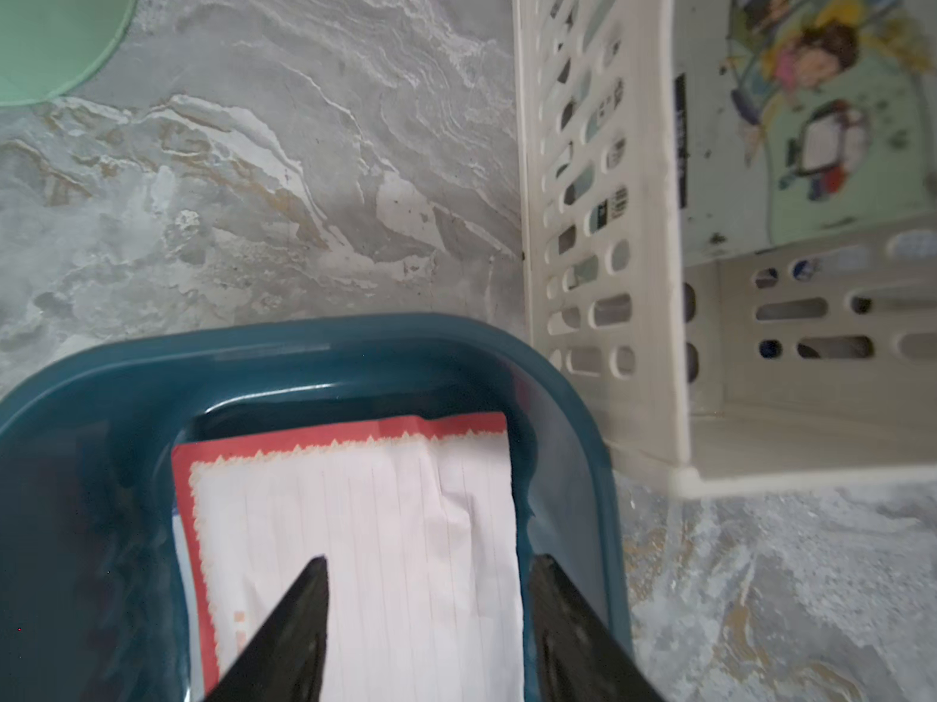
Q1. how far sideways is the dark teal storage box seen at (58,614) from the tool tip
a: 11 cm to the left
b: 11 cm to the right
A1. a

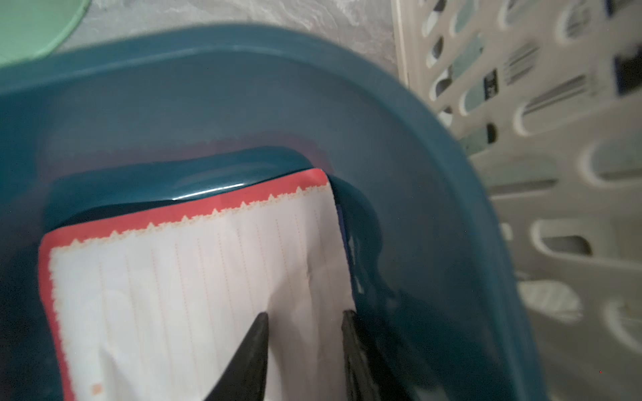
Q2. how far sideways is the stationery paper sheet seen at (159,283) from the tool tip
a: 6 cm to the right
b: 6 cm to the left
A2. b

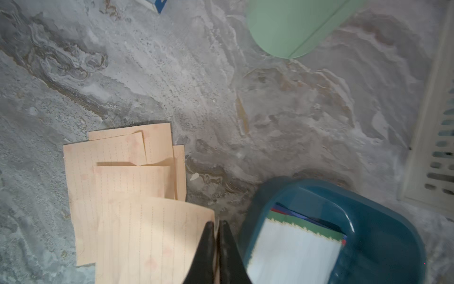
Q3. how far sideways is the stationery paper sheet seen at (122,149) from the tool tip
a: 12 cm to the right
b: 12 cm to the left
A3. b

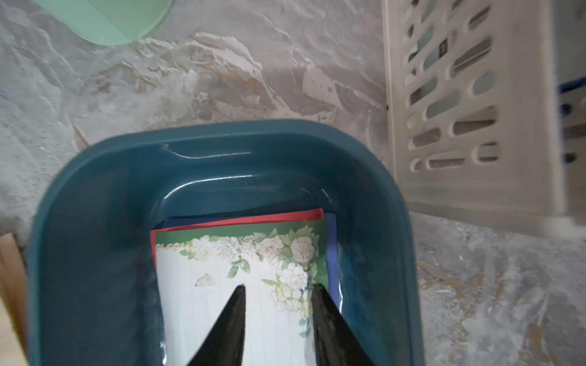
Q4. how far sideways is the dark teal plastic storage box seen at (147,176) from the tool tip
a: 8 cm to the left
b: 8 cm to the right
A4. a

